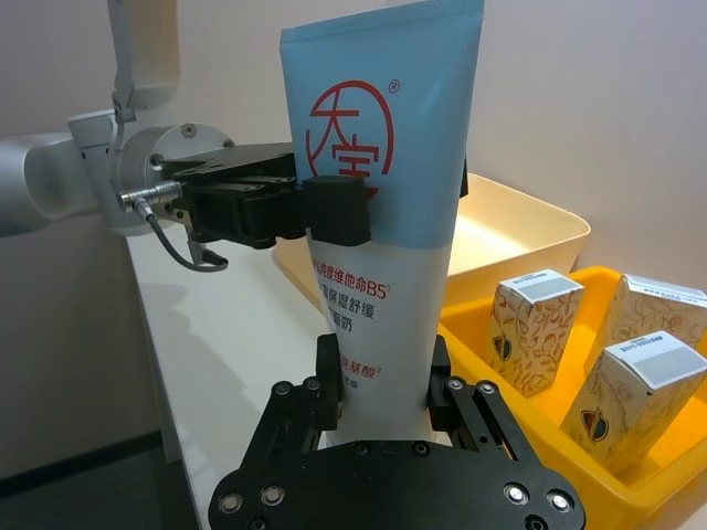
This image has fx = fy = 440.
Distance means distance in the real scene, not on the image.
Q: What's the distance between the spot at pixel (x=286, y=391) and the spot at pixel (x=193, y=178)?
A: About 0.080 metres
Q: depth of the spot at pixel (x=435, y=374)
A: About 0.155 metres
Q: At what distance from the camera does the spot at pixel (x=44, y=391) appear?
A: About 0.856 metres
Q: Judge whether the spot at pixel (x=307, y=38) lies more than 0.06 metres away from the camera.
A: Yes
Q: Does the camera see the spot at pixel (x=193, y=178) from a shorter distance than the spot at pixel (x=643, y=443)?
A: Yes
